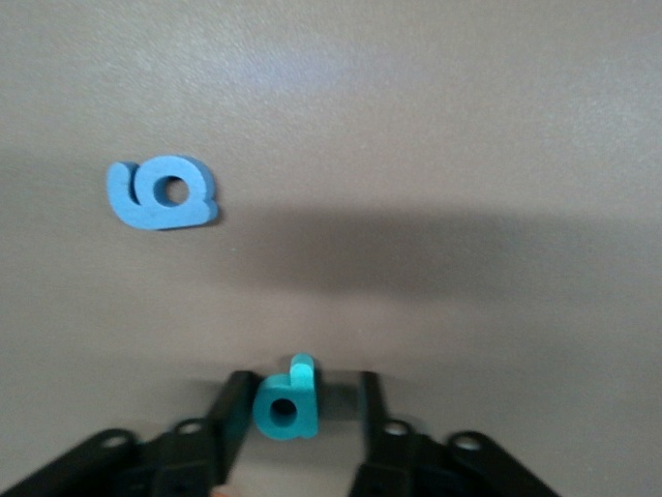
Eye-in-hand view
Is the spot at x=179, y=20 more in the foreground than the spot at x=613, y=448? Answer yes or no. Yes
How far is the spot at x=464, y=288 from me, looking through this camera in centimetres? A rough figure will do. 15 cm
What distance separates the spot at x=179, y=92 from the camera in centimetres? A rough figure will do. 13 cm
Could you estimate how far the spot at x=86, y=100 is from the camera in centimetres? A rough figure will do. 13 cm
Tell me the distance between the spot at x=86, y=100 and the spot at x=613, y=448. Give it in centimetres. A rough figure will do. 24 cm
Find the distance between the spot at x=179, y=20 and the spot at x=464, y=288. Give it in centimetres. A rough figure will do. 13 cm
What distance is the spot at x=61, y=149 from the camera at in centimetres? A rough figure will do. 14 cm
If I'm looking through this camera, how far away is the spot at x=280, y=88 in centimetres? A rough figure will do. 13 cm
